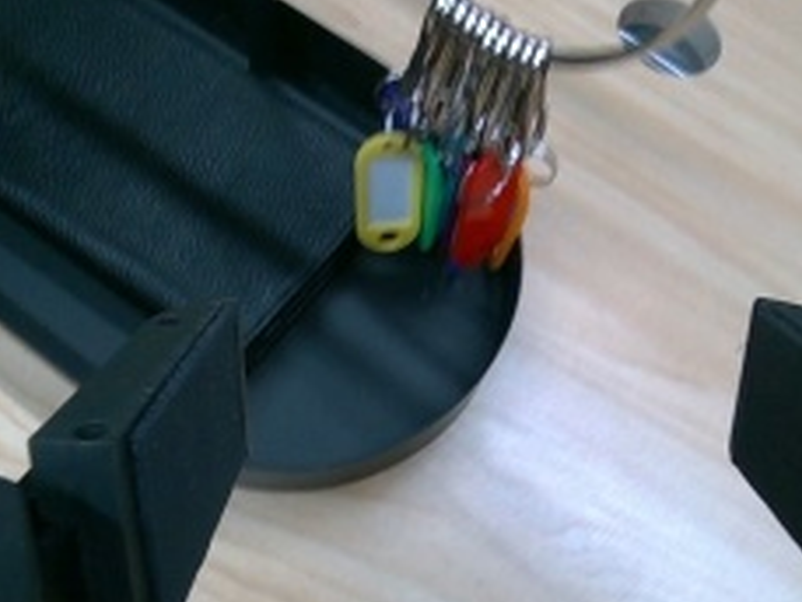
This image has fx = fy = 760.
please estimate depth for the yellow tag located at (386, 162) 24.0 cm
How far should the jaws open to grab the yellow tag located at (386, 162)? 2.2 cm
